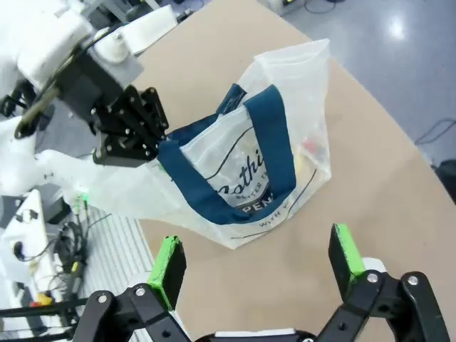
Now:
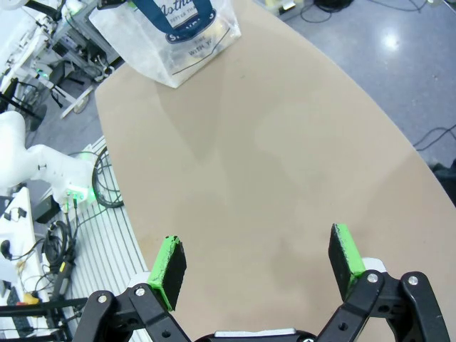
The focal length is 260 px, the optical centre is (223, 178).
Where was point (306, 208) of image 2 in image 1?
[307, 210]
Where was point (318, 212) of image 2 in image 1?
[319, 214]
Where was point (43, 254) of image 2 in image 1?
[55, 254]
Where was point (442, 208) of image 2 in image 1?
[444, 209]
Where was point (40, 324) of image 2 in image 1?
[53, 323]
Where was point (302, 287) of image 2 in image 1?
[304, 287]
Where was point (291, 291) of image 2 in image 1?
[293, 290]
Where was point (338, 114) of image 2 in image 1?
[340, 114]
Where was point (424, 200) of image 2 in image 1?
[425, 201]
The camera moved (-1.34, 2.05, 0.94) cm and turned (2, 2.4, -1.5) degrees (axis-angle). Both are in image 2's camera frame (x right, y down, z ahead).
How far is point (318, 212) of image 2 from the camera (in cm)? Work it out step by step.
In image 1: (319, 214)
Lens distortion: too large to triangulate
Depth ≈ 38.3 cm
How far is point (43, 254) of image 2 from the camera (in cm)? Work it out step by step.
In image 1: (55, 254)
Lens distortion: too large to triangulate
Depth ≈ 74.5 cm
